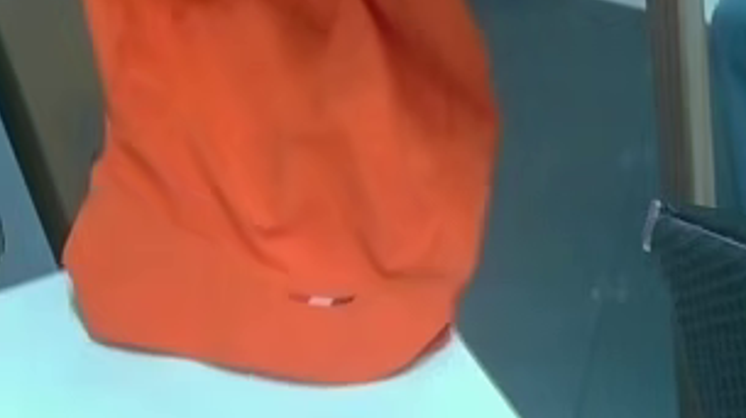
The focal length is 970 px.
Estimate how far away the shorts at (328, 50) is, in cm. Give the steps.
Real size ≈ 21.1 cm
Edges: (95, 58), (483, 45)
Size in pixels = √((483 - 95)² + (58 - 45)²) = 388 px
Depth = focal length × real size / size in pixels = 970 × 21.1 / 388 = 52.8 cm
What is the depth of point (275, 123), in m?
0.515
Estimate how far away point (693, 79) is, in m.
0.677
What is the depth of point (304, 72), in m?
0.510
